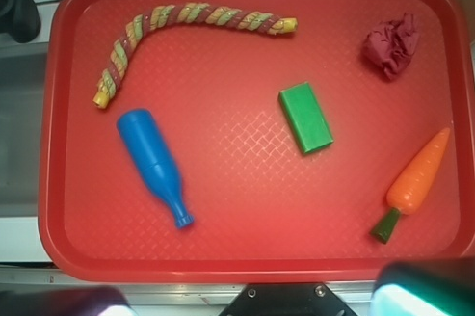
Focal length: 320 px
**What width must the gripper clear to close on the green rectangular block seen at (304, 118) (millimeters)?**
I'd put it at 31 millimeters.

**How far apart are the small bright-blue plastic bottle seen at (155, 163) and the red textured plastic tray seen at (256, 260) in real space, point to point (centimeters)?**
It's about 12.3 centimeters.

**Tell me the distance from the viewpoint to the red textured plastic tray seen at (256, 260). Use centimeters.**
The camera is 29.0 centimeters from the red textured plastic tray seen at (256, 260).

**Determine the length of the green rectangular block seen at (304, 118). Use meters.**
Looks like 0.062 meters.

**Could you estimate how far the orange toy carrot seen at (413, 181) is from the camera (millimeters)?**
The orange toy carrot seen at (413, 181) sits about 282 millimeters away.

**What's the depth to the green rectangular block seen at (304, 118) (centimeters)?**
Depth: 28.5 centimeters.

